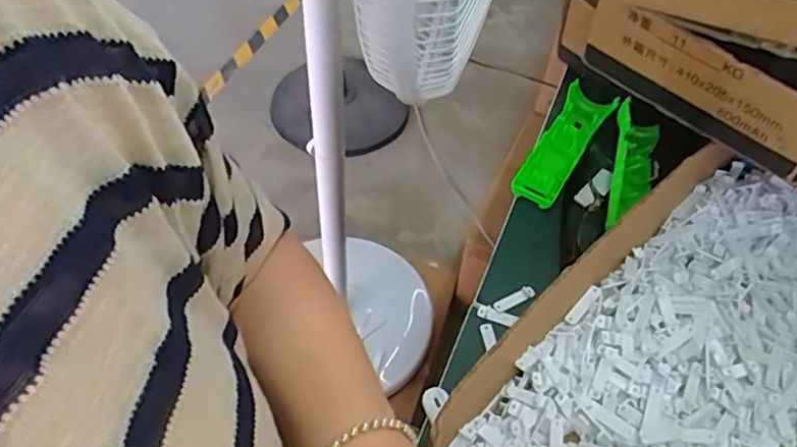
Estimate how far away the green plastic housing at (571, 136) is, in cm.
58.7
